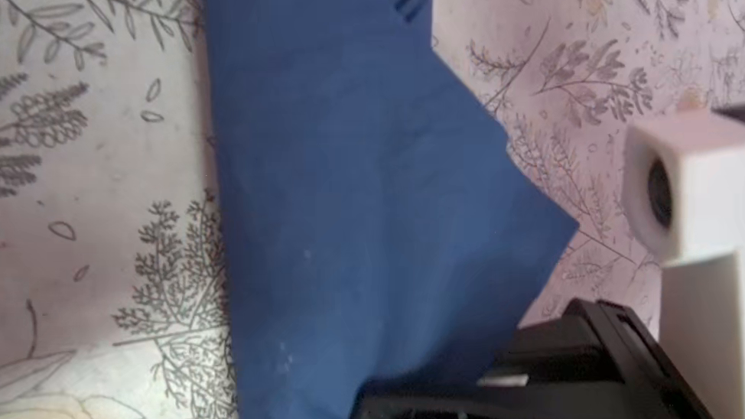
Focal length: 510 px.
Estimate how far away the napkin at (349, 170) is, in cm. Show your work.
True size ≈ 8.4 cm
Endpoints: (219, 181), (507, 157)
Size in pixels = √((507 − 219)² + (181 − 157)²) = 289 px
Distance = focal length × true size ÷ size in pixels = 510 × 8.4 ÷ 289 = 14.8 cm
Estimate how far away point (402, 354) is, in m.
0.160
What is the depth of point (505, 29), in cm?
19.0
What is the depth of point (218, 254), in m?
0.133
